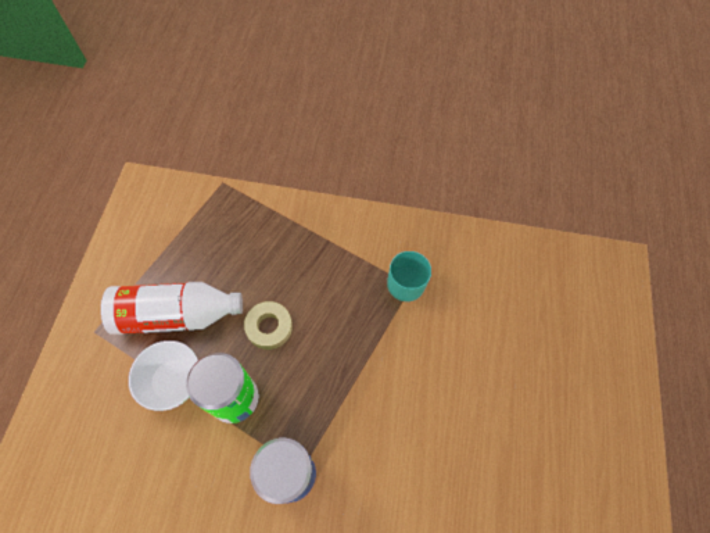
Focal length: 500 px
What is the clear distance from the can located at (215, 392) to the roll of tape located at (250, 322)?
44 mm
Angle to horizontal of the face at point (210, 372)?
0°
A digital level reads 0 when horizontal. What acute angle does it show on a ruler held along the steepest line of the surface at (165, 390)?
2°
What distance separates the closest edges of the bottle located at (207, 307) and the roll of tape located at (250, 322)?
8 mm
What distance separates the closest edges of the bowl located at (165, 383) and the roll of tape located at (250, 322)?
73 mm
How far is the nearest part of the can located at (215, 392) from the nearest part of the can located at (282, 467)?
60 mm
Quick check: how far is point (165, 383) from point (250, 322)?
140 mm
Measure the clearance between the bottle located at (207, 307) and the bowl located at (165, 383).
18 mm
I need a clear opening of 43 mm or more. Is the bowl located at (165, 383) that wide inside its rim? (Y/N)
Y
